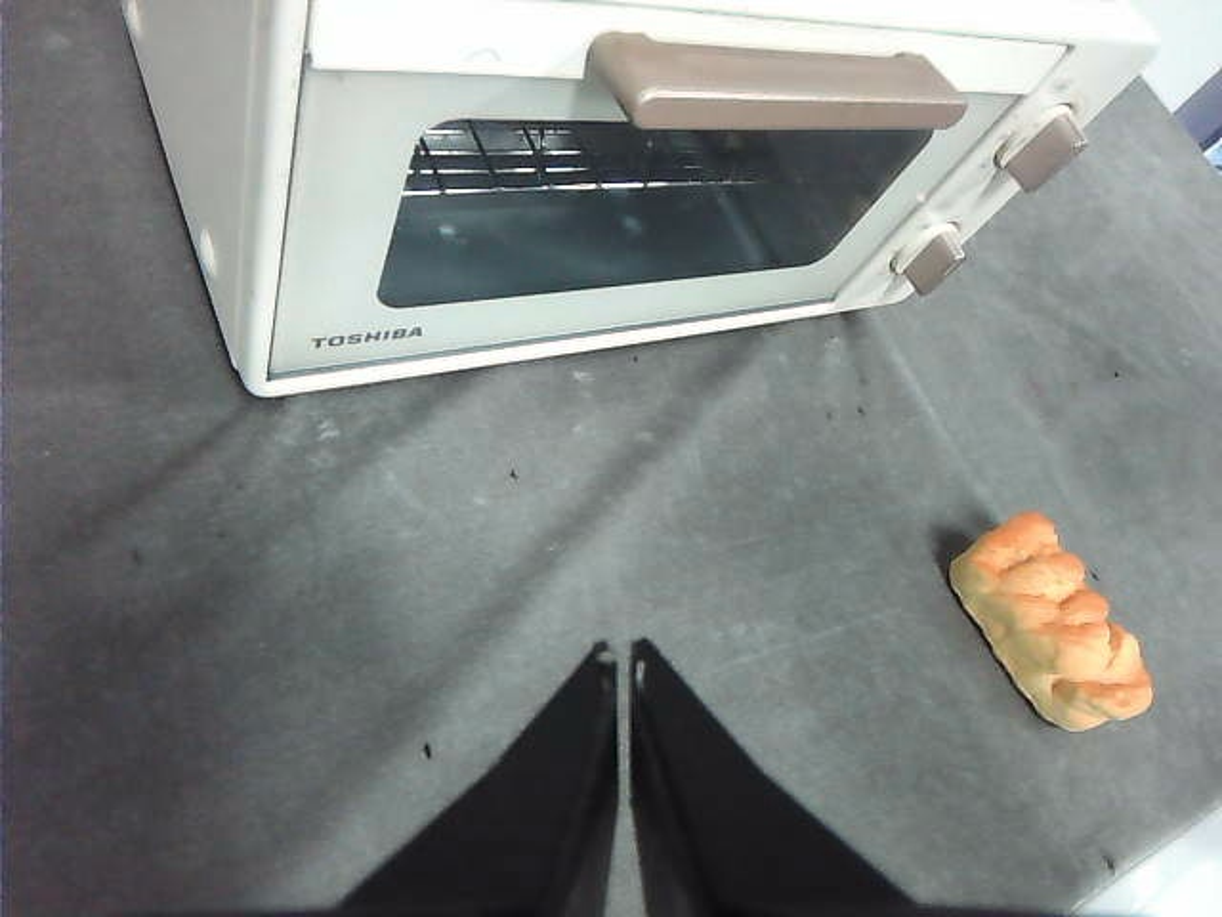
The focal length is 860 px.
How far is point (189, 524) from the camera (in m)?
0.314
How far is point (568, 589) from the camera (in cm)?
36.0
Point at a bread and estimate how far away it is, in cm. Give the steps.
Position in the image: (1075, 663)
Opposite edges: (1003, 665), (1100, 596)
Span in pixels = √((1100 − 1003)² + (665 − 596)²) = 119 px
True span ≈ 5.5 cm
Distance = focal length × true span / span in pixels = 860 × 5.5 / 119 = 39.7 cm
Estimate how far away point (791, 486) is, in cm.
43.9
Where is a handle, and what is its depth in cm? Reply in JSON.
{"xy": [673, 86], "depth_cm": 22.7}
